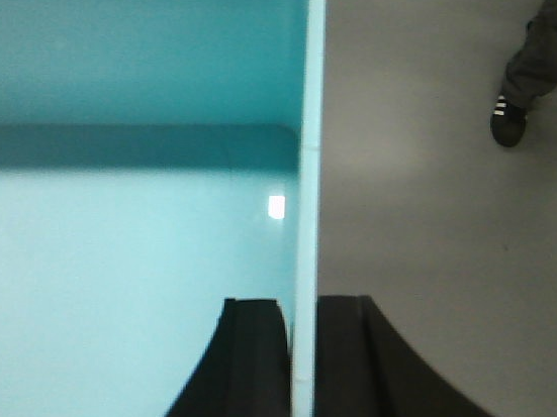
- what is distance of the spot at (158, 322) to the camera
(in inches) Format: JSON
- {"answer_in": 8.6}
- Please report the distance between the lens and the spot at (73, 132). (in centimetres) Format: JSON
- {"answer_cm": 25.1}
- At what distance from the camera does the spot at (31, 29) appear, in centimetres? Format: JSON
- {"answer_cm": 21.2}
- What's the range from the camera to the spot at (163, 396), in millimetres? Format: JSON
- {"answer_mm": 228}
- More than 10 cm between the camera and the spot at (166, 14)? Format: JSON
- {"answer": true}
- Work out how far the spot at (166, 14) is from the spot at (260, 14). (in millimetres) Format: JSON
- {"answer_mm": 39}
